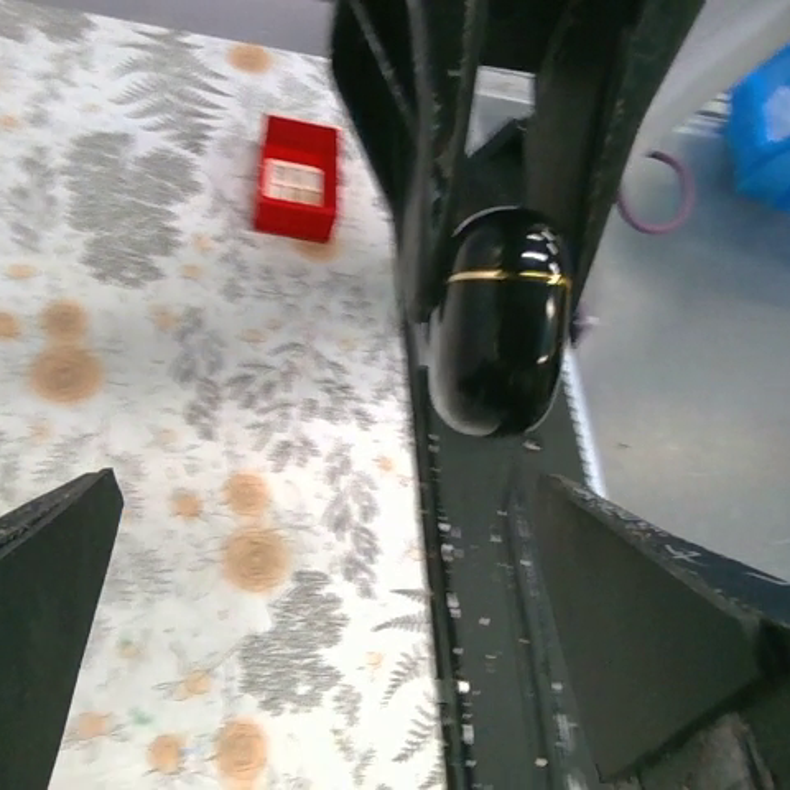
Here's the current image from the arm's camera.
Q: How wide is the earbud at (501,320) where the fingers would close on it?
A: Roughly 2.4 centimetres.
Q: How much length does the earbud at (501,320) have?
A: I'd say 4.4 centimetres.
